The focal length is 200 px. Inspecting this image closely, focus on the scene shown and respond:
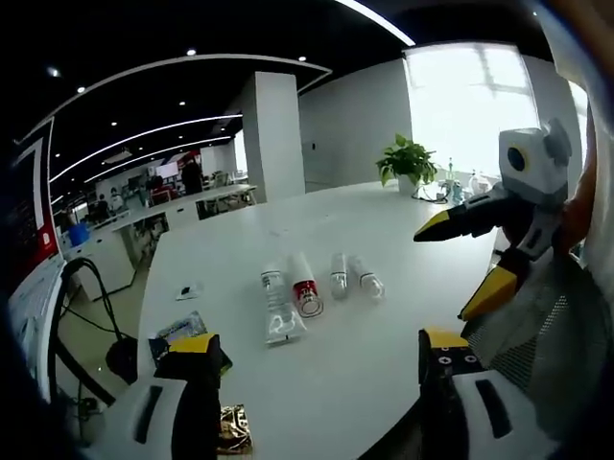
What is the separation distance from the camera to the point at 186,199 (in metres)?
2.285

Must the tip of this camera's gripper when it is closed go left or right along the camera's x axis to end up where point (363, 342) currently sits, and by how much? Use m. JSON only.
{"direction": "right", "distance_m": 0.063}

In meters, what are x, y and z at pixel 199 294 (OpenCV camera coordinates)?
(-0.239, 0.109, 0.355)

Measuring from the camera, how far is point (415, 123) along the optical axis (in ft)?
6.748

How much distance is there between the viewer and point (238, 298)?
1.126 feet

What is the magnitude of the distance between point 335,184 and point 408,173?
2428 mm

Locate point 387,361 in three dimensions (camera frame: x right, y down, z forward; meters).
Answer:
(0.085, 0.144, 0.202)

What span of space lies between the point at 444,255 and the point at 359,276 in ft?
0.776

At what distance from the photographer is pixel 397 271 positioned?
381mm

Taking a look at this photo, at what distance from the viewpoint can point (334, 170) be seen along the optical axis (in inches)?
129.04

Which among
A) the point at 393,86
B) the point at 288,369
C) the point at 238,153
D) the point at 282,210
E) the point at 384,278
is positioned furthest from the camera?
the point at 238,153

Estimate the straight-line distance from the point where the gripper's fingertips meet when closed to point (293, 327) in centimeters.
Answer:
16.8

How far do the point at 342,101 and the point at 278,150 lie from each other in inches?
54.28

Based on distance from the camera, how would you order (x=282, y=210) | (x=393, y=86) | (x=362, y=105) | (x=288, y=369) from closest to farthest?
(x=288, y=369), (x=282, y=210), (x=393, y=86), (x=362, y=105)

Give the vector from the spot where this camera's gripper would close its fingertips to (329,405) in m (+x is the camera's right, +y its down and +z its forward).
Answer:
(0.016, 0.118, 0.033)

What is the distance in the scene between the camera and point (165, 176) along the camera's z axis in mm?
3598

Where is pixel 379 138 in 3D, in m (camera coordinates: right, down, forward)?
(0.895, -1.459, 2.508)

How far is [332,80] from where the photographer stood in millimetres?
2658

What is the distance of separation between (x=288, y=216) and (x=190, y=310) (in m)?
0.588

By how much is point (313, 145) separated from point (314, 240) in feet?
11.069

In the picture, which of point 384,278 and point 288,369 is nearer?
point 288,369

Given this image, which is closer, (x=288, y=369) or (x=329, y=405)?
(x=329, y=405)

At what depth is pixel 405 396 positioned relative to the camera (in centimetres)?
15.2

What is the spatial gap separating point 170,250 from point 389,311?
0.724 meters

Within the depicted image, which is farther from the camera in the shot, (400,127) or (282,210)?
(400,127)

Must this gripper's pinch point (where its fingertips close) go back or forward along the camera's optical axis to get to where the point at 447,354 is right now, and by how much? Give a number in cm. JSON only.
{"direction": "back", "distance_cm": 5.6}

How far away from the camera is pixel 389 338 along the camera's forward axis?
0.234 meters
